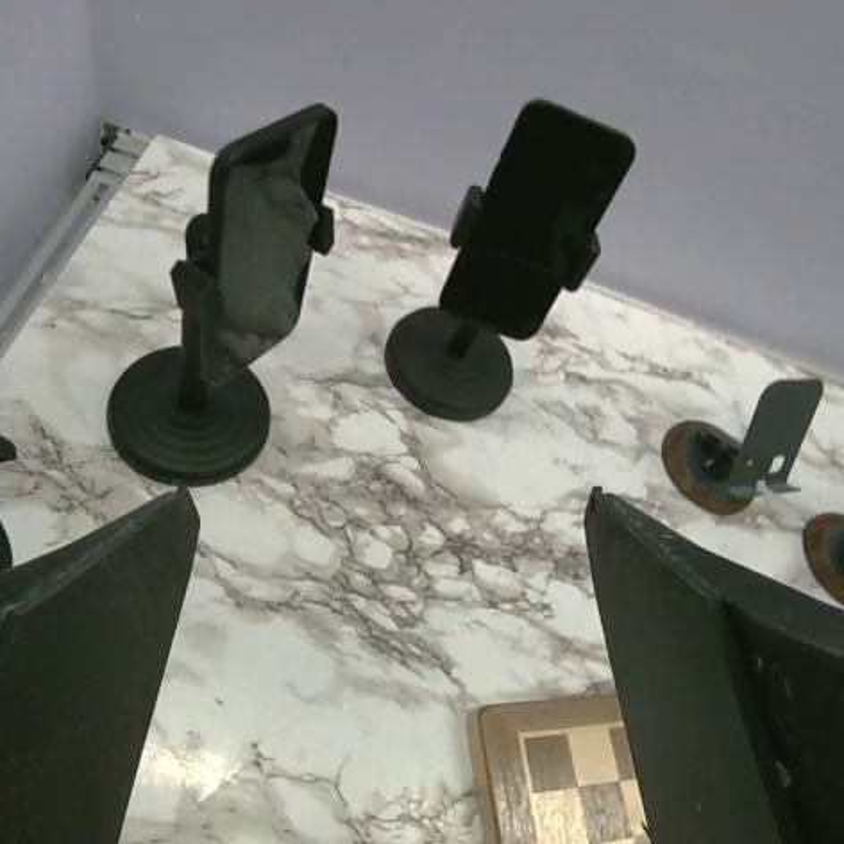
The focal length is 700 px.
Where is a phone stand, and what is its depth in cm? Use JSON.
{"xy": [719, 472], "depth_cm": 61.6}
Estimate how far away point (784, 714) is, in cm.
7.0
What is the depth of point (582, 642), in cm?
50.5
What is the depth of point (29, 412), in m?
0.476
